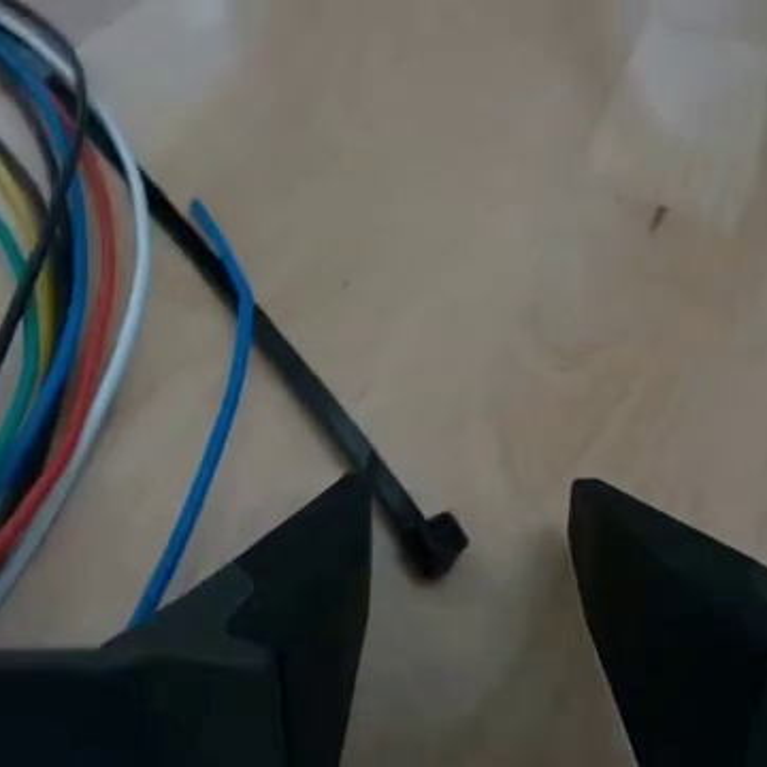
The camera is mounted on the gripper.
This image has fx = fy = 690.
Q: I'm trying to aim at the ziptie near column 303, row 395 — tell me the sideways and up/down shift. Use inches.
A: left by 1.1 inches; up by 0.6 inches
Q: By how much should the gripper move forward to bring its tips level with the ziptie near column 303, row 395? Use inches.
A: 0.4 inches
